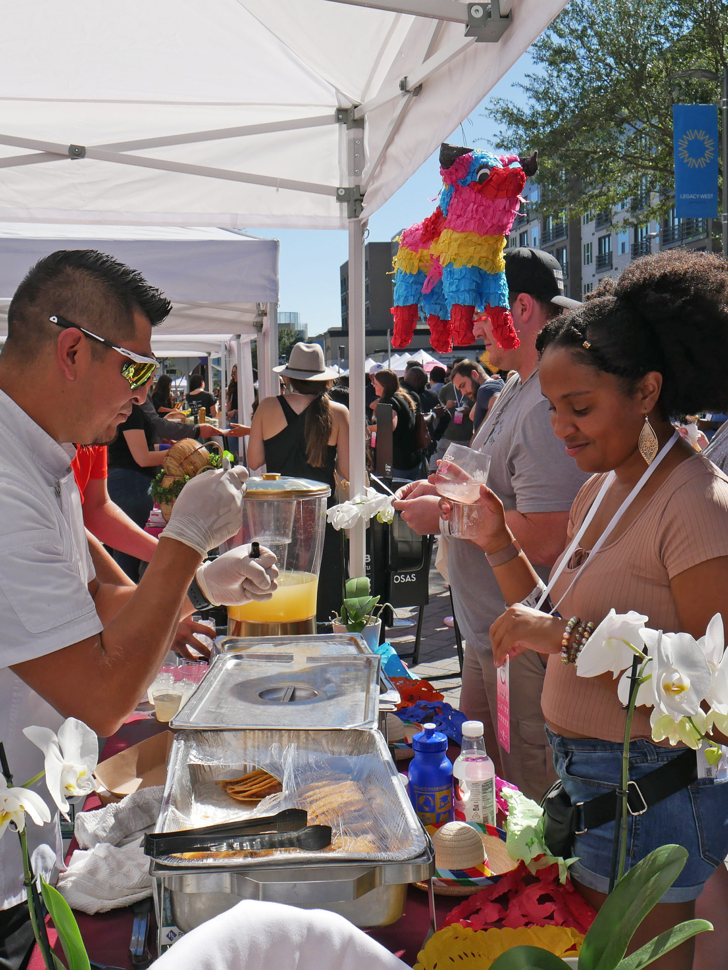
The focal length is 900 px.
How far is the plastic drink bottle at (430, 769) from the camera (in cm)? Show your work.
Endpoints: (429, 724), (432, 824)
Actual size ≈ 19.8 cm
Size in pixels = √((432 − 429)² + (824 − 724)²) = 100 px
Depth = focal length × actual size ÷ size in pixels = 900 × 19.8 ÷ 100 = 178.2 cm
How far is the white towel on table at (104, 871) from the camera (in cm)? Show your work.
Endpoints: (57, 884), (152, 884)
Actual size ≈ 16.1 cm
Size in pixels = 152 − 57 = 95 px
Depth = focal length × actual size ÷ size in pixels = 900 × 16.1 ÷ 95 = 152.5 cm
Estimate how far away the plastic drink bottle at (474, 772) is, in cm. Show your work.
Endpoints: (472, 720), (475, 822)
Actual size ≈ 20.3 cm
Size in pixels = √((475 − 472)² + (822 − 720)²) = 102 px
Depth = focal length × actual size ÷ size in pixels = 900 × 20.3 ÷ 102 = 179.1 cm
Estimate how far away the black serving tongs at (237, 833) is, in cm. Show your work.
Endpoints: (145, 835), (330, 828)
Actual size ≈ 26.4 cm
Size in pixels = √((330 − 145)² + (835 − 828)²) = 185 px
Depth = focal length × actual size ÷ size in pixels = 900 × 26.4 ÷ 185 = 128.4 cm
